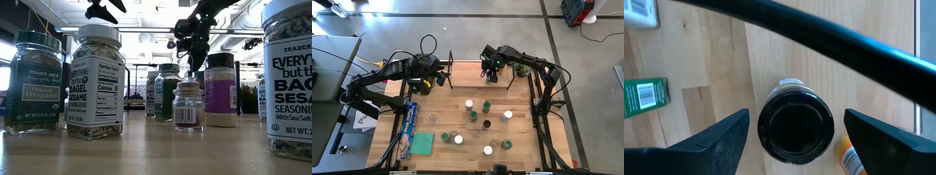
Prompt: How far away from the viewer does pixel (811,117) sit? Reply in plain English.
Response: 8.9 cm or so.

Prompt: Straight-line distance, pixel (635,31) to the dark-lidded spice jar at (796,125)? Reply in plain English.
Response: 27.6 cm or so.

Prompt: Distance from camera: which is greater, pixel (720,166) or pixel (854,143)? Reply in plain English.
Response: Pixel (854,143).

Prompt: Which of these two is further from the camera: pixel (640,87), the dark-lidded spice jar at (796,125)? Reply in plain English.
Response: Looks like pixel (640,87).

